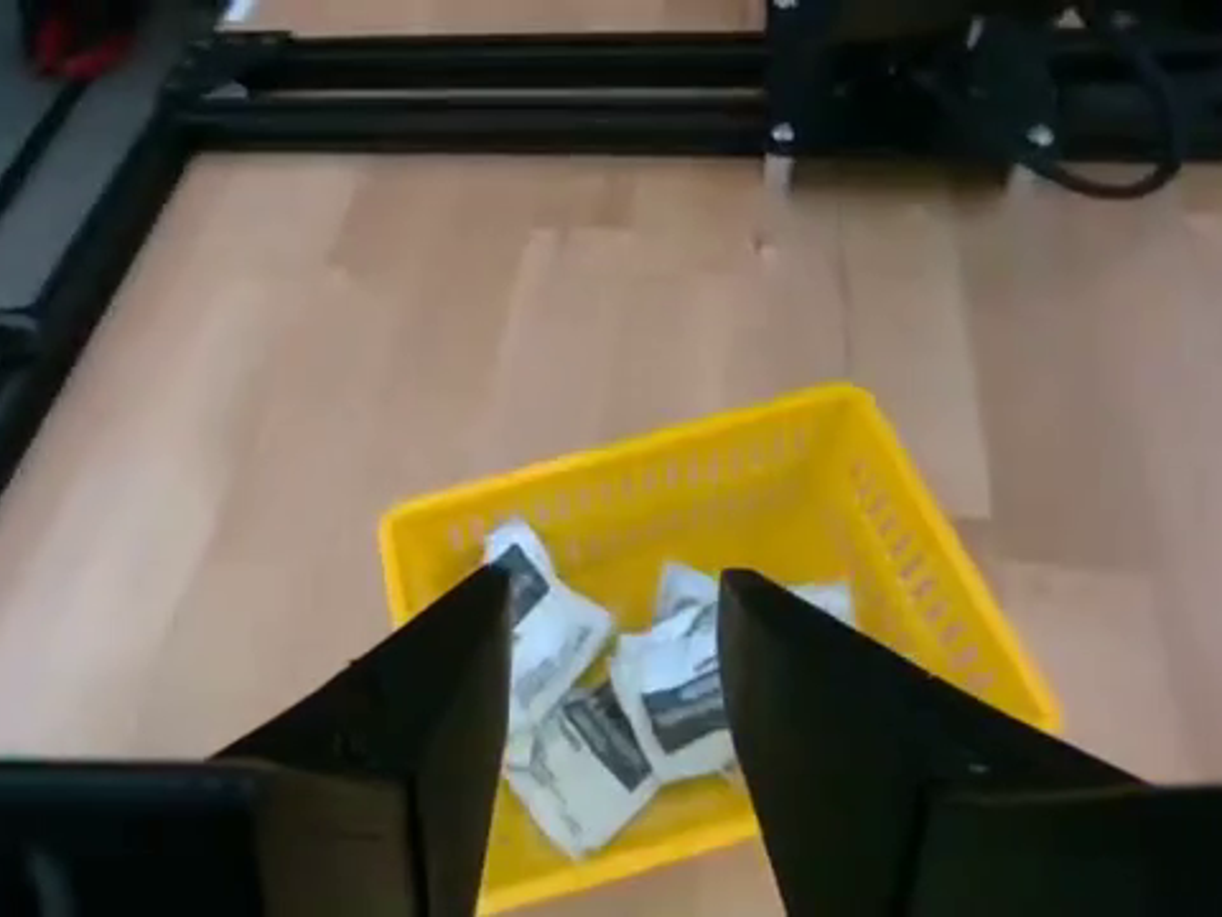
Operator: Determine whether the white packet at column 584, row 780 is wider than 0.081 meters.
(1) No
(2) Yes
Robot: (1)
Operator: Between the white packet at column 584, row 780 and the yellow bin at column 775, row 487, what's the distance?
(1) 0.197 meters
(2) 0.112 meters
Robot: (2)
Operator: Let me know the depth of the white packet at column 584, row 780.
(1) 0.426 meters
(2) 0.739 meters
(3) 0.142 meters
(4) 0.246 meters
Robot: (4)
